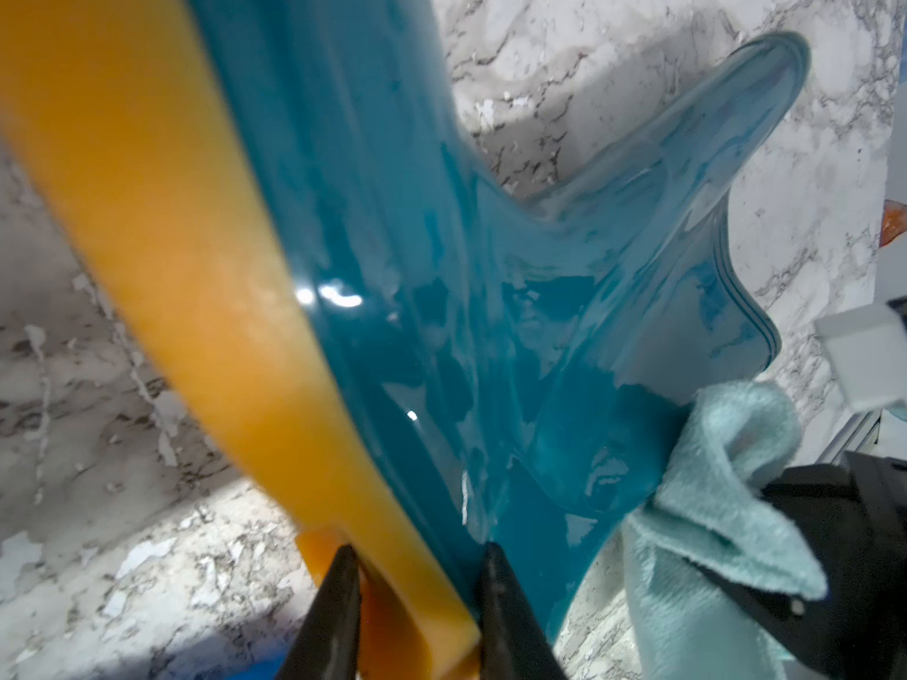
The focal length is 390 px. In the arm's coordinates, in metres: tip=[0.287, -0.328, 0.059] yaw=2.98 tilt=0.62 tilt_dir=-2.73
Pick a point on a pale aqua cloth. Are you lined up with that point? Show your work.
Pale aqua cloth: at (720, 497)
Going straight down, the gripper lands at: (340, 479)
Offset right in the picture: about 0.128 m
Offset up in the picture: about -0.014 m
Picture right, in the arm's axes = (cos(yaw), sin(yaw)) = (cos(2.98), sin(2.98)) = (-0.987, 0.161)
Picture up, in the arm's axes = (-sin(yaw), cos(yaw)) = (-0.161, -0.987)
Move = offset right * picture right + offset up * picture up = 0.128 * (-0.987, 0.161) + (-0.014) * (-0.161, -0.987) = (-0.124, 0.034) m
Target = tip + move = (0.287, -0.328) + (-0.124, 0.034) = (0.163, -0.294) m
Length of the move = sqrt((-0.124)^2 + 0.034^2) = 0.129 m
Lined up (within 0.02 m)? 0.129 >= 0.02, so no
